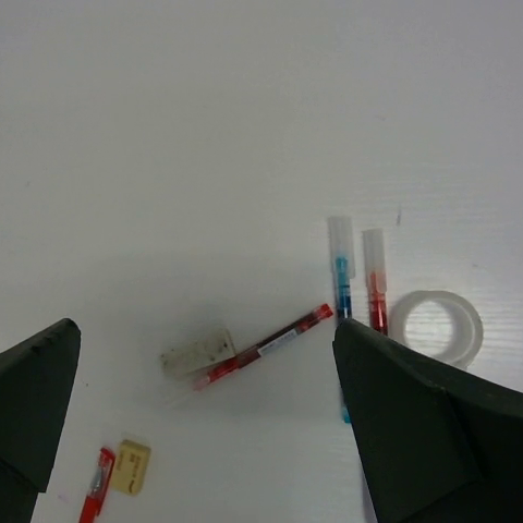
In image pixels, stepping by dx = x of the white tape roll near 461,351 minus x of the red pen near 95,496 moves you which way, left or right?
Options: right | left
right
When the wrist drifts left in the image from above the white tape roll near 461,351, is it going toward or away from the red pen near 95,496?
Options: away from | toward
toward
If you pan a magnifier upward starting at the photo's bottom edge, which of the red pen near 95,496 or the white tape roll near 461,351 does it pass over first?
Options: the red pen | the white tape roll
the red pen
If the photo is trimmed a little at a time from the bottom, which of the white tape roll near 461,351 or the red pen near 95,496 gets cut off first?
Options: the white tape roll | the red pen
the red pen
